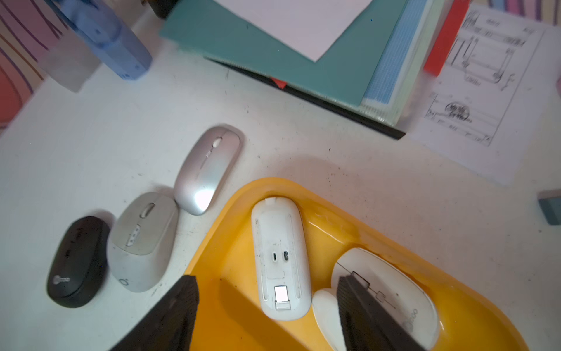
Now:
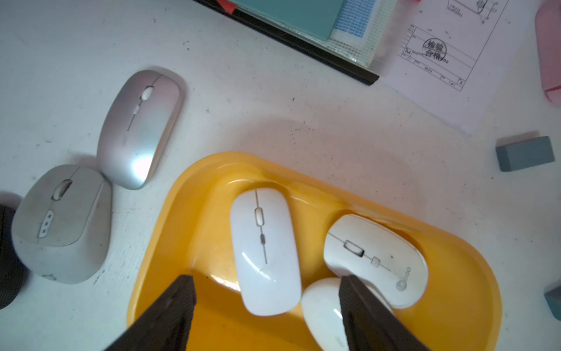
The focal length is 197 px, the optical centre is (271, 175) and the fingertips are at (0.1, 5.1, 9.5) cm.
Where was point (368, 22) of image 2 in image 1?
[392, 92]
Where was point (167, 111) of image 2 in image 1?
[229, 156]
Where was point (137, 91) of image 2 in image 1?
[210, 140]
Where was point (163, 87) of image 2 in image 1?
[228, 139]
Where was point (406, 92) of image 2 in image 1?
[433, 146]
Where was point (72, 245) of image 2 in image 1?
[147, 255]
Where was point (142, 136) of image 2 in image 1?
[209, 173]
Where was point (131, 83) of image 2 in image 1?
[206, 134]
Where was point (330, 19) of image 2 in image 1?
[360, 91]
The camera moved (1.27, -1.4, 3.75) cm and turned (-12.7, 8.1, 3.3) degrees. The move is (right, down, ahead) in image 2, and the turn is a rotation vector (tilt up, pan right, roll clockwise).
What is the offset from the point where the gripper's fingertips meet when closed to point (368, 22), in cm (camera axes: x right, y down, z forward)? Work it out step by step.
Match in image 1: (392, 92)
Lens distortion: small, but non-square pixels can throw off triangulation
Estimated depth ~ 19.2 cm
Right of the camera ~ 9.6 cm
Down from the camera ~ -14.0 cm
From the fingertips = (right, down, depth) - fingertips = (9.6, -14.0, 19.2) - (0.1, 5.1, 9.5) = (9.5, -19.1, 9.7) cm
Would the fingertips close on that exact spot? no
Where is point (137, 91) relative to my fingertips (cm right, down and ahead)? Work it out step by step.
Match in image 1: (210, 140)
Lens distortion: small
Corrected for the turn = (210, 140) rotated by (12.7, -8.1, -3.3) degrees = (169, 94)
Disparity in x = 169 - 137 = 32 px
Pixels from centre = 169 - 271 = -102 px
Depth = (focal length * move right - pixels from centre * move ahead) / disparity = (197 * 1.27 - (-102) * 3.75) / 32 = (250.19 - (-382.5)) / 32 = 632.69 / 32 = 19.8 cm
Right of the camera ~ -13.4 cm
Down from the camera ~ -7.9 cm
From the fingertips = (right, down, depth) - fingertips = (-13.4, -7.9, 19.8) - (0.1, 5.1, 9.5) = (-13.5, -13.0, 10.3) cm
Would the fingertips close on that exact spot? no
